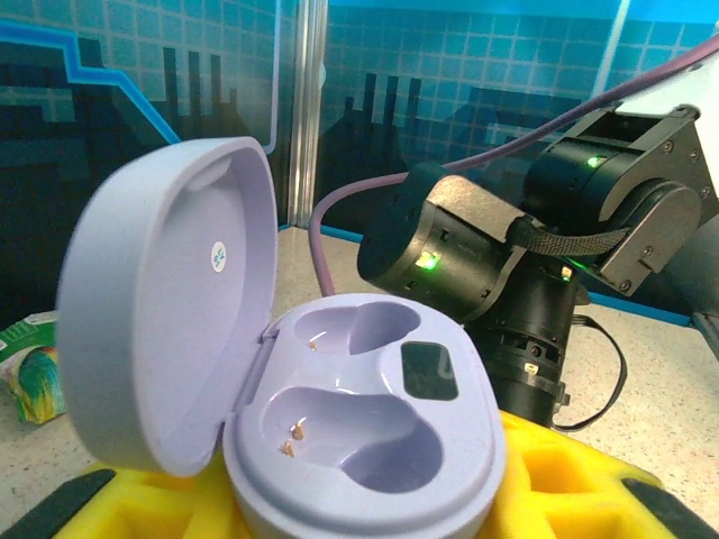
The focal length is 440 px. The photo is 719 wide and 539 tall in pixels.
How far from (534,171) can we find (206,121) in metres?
0.546

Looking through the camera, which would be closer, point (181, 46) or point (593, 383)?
point (593, 383)

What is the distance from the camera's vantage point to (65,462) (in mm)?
313

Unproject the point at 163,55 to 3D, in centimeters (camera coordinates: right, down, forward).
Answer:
(-25.4, -27.6, 56.1)

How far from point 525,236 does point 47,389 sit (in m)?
0.363

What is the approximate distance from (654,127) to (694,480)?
317 millimetres

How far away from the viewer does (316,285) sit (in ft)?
2.081

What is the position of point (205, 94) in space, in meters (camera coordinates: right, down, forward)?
(-0.228, -0.257, 0.641)

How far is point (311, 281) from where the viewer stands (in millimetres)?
649

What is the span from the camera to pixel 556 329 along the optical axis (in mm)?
229

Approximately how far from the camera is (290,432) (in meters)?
0.062

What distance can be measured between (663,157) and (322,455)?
0.218 m

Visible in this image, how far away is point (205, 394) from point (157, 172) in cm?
3.9

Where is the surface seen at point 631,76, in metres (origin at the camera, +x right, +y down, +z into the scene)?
(0.401, -0.282, 0.636)

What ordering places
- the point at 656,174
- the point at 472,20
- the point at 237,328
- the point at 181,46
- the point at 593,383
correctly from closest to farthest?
the point at 237,328 → the point at 656,174 → the point at 593,383 → the point at 181,46 → the point at 472,20

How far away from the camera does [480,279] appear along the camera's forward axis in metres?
0.211

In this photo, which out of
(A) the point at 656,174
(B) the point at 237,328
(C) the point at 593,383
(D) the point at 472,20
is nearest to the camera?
(B) the point at 237,328

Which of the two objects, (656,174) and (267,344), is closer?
(267,344)

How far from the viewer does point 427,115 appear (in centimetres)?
77.6

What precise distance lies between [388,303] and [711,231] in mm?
765

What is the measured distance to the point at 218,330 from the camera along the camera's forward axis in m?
0.083

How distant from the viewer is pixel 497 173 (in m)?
0.756

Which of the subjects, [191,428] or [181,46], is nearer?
[191,428]
